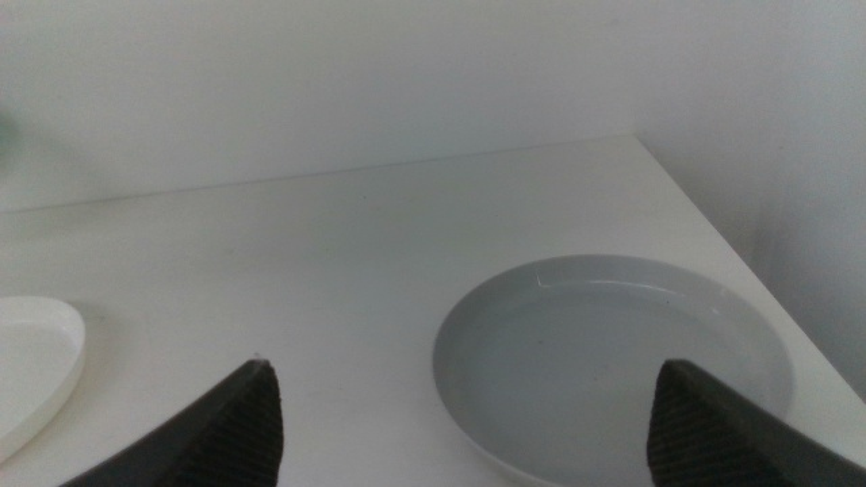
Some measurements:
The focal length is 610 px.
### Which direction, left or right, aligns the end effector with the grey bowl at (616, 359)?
Right

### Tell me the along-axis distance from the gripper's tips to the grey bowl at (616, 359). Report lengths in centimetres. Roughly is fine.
21 centimetres

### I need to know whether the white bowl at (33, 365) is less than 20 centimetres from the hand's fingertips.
No

